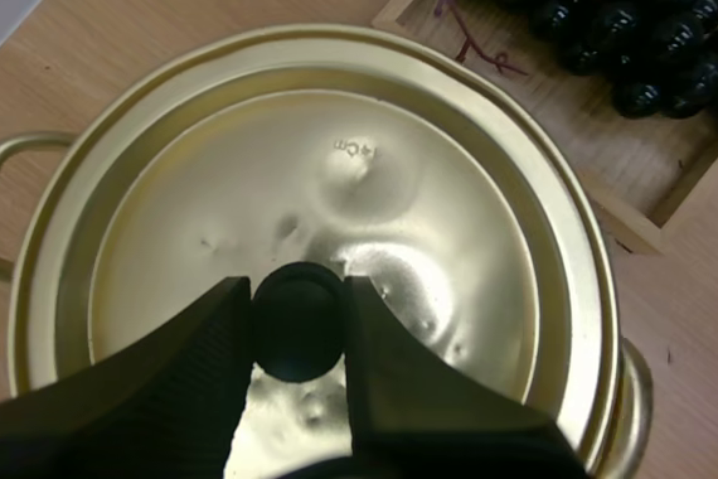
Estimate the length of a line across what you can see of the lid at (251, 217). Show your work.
Actual span ~ 16.4 cm
Edges: (48, 191), (607, 265)
Span in pixels = sqrt((607 - 48)**2 + (265 - 191)**2) = 564 px
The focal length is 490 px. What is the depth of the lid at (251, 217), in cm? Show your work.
Depth = focal length * actual span / span in pixels = 490 * 16.4 / 564 = 14.2 cm
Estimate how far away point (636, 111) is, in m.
0.203
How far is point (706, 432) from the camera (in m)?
0.219
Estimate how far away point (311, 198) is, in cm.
15.3
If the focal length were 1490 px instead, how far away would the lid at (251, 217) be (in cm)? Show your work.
Depth = focal length * actual span / span in pixels = 1490 * 16.4 / 564 = 43.3 cm
